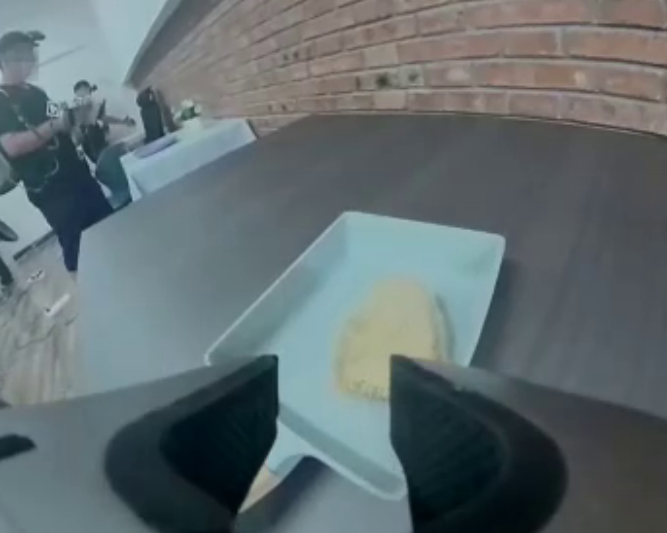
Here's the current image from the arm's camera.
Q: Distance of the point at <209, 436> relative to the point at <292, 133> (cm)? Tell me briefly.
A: Around 80.5 cm.
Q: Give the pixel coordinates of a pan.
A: <440, 269>
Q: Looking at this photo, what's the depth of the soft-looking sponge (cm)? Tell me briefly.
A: I'd estimate 20.8 cm.
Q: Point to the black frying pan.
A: This image doesn't seem to have a black frying pan in it.
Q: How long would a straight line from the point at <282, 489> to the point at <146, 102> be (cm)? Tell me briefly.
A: They're about 325.3 cm apart.
